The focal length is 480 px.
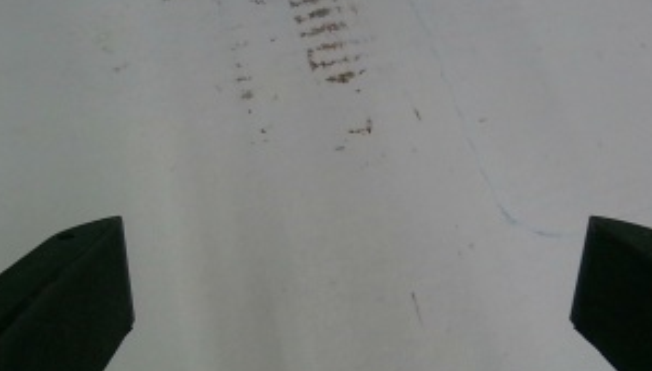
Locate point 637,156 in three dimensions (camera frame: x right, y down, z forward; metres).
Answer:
(0.187, -0.017, 0.291)

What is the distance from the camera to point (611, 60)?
0.32 meters

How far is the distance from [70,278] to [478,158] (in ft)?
0.77

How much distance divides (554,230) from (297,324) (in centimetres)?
15.0

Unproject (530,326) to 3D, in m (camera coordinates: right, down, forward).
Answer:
(0.103, 0.071, 0.239)

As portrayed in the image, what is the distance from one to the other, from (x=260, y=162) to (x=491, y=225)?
127mm

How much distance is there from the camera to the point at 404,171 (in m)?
0.26

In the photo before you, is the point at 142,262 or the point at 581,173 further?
the point at 581,173

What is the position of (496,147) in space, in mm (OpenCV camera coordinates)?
(96, -21, 274)

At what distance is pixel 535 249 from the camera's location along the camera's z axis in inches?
10.04

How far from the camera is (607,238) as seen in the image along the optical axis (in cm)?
8.7

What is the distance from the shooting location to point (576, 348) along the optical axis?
0.785ft

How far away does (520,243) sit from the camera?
255 mm

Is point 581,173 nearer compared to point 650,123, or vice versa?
point 581,173

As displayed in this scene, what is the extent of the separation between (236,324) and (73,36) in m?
0.17

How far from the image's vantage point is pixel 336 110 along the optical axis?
0.863ft

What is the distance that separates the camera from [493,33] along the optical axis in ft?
1.00

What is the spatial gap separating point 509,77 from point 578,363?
0.17m

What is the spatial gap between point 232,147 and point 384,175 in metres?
0.08

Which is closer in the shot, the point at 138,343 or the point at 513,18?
the point at 138,343

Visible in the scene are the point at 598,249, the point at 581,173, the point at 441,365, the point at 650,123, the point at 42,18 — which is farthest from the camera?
the point at 650,123

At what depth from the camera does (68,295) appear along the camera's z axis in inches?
2.79

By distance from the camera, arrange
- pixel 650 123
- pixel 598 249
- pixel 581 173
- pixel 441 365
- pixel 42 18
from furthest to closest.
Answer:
pixel 650 123 > pixel 581 173 > pixel 42 18 > pixel 441 365 > pixel 598 249
